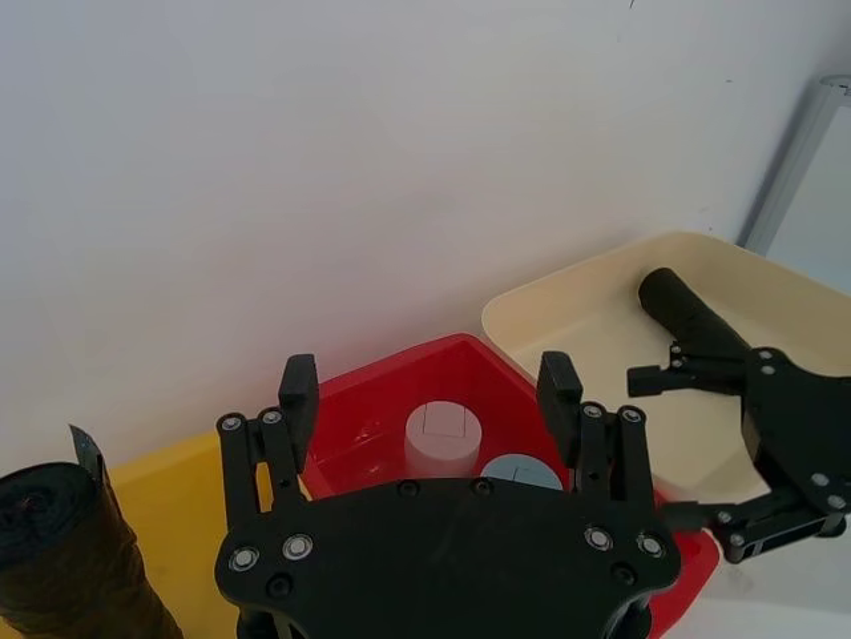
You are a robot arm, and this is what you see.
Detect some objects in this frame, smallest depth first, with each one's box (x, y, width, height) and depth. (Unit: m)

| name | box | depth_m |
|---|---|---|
| black plastic bag roll | [0, 427, 182, 212] | 0.192 |
| light blue round lid | [481, 454, 81, 36] | 0.319 |
| yellow plastic bin | [110, 433, 128, 206] | 0.339 |
| red plastic bin | [304, 334, 415, 304] | 0.429 |
| beige plastic bin | [483, 233, 368, 269] | 0.582 |
| black plastic bag roll | [638, 268, 112, 90] | 0.585 |

